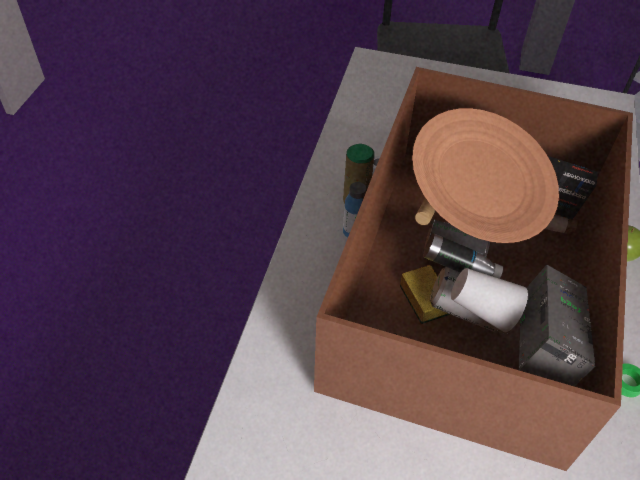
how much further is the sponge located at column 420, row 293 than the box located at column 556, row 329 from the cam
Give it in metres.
0.225 m
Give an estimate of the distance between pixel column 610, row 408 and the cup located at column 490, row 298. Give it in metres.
0.228 m
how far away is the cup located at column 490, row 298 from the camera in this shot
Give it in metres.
0.989 m
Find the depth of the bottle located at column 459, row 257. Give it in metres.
1.054 m
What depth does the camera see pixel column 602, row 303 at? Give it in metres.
1.011 m
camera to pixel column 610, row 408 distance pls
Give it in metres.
0.835 m
